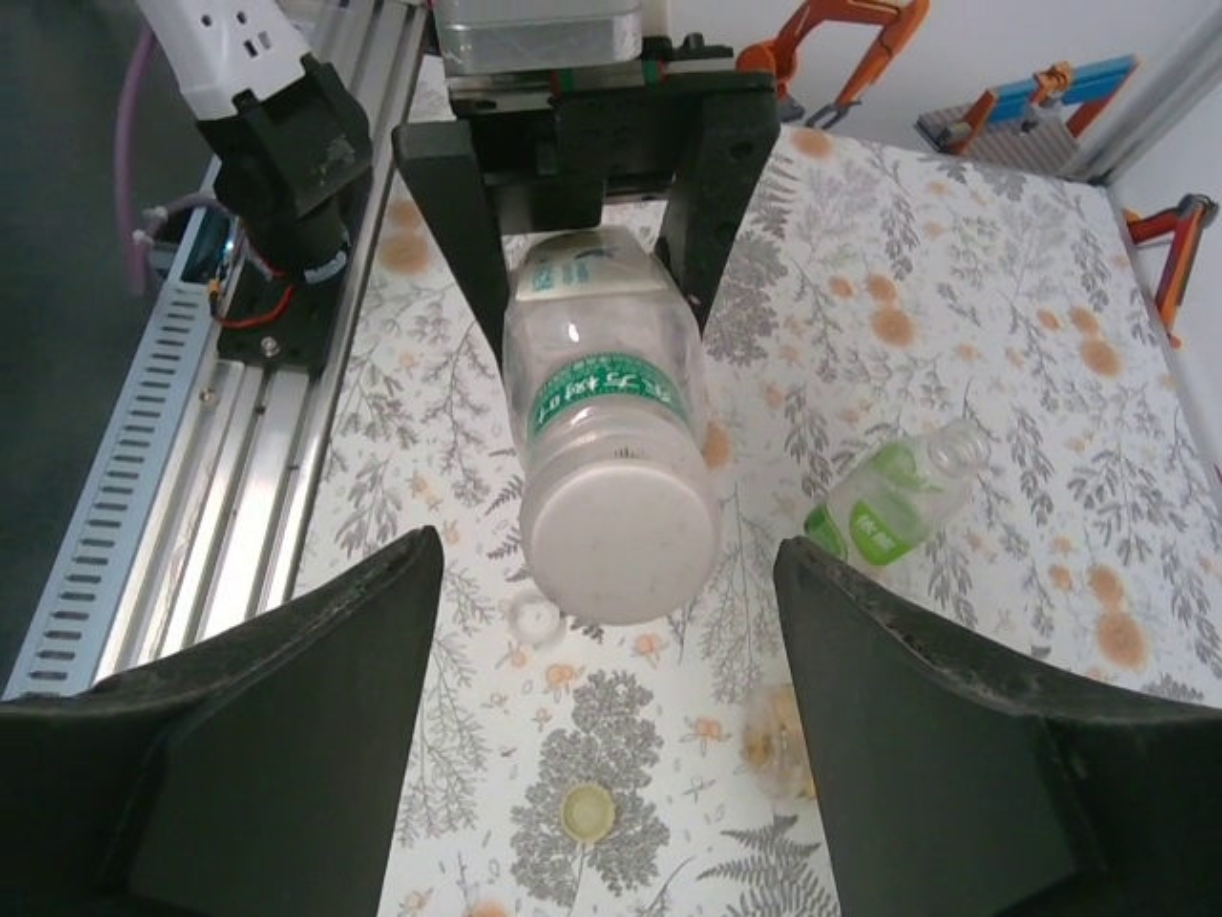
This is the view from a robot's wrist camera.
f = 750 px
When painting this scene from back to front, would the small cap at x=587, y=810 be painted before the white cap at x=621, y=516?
yes
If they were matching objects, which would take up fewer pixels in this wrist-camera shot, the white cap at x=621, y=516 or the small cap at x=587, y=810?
the small cap
